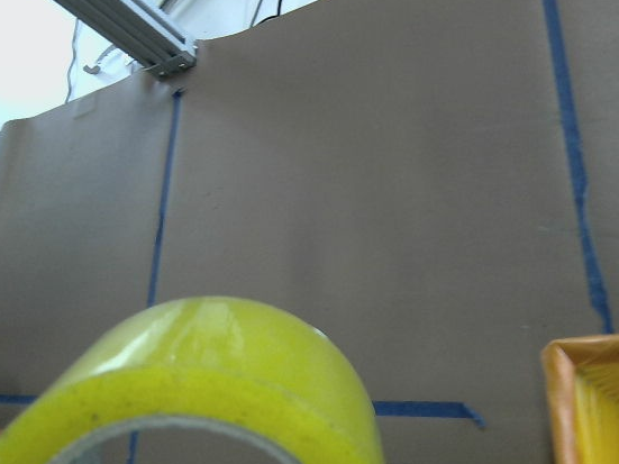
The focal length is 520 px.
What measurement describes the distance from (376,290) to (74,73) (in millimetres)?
822

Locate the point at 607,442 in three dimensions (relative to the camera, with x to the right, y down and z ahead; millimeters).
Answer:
(151, 107, 264)

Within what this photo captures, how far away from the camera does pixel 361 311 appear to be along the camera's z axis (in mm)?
405

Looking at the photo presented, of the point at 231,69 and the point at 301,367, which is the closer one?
the point at 301,367

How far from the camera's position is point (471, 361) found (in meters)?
0.351

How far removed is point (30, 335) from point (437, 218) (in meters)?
0.495

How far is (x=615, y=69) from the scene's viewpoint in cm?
36.0

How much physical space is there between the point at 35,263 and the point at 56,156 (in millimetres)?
152

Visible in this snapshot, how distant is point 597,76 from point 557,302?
0.166 meters

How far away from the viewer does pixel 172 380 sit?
10.6cm

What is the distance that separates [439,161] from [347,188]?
0.082 meters

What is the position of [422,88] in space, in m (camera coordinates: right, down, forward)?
(0.097, -0.123, 0.439)

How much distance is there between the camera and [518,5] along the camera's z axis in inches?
16.37

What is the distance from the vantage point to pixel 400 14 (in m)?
0.476

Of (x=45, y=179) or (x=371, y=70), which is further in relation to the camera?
(x=45, y=179)

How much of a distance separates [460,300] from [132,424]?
0.299m

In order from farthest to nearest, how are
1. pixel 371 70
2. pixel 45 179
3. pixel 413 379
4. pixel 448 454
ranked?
1. pixel 45 179
2. pixel 371 70
3. pixel 413 379
4. pixel 448 454

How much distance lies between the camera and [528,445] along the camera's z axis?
12.55 inches

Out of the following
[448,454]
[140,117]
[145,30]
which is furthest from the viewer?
[140,117]

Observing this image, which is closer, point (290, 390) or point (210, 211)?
point (290, 390)

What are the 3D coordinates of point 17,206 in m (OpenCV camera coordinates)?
(-0.405, -0.036, 0.724)

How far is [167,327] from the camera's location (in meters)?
0.126

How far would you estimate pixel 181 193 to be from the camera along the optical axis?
55.6cm
